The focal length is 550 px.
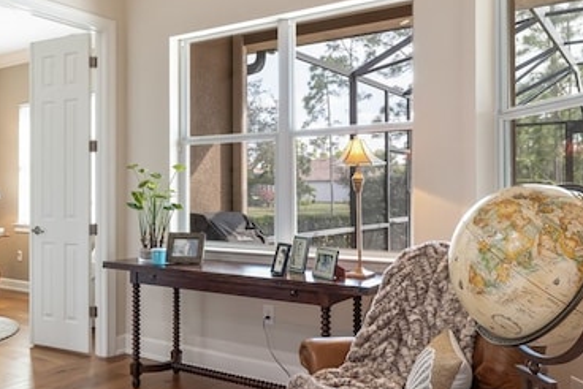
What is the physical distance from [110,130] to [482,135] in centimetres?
258

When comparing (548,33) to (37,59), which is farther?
(37,59)

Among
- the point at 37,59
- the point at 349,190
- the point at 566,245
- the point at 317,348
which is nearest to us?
the point at 566,245

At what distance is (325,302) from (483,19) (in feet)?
5.22

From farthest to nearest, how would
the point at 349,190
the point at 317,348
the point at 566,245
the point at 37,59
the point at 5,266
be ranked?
1. the point at 5,266
2. the point at 37,59
3. the point at 349,190
4. the point at 317,348
5. the point at 566,245

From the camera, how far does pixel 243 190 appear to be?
3.79m

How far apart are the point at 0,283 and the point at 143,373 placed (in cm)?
397

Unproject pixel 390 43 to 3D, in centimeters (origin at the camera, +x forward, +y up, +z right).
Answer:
(320, 87, 56)

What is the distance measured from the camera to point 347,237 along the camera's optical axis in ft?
11.0

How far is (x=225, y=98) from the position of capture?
385 cm

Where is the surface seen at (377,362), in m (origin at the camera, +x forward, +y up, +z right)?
(2.22, -0.67, 0.34)

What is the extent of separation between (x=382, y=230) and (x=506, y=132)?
0.88 metres

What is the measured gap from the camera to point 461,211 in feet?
9.31

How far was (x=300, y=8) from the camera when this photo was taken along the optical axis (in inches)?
133

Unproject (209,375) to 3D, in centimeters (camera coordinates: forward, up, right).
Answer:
(333, -110, -50)

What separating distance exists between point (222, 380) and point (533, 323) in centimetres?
236

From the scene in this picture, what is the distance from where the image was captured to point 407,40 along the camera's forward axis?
10.3ft

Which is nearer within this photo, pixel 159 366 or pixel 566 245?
pixel 566 245

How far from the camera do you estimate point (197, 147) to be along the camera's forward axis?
3.95m

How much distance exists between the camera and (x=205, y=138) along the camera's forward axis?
3878 millimetres

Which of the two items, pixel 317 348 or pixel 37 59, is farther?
pixel 37 59

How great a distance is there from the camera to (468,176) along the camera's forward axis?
2.80 meters

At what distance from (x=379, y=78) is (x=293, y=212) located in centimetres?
98
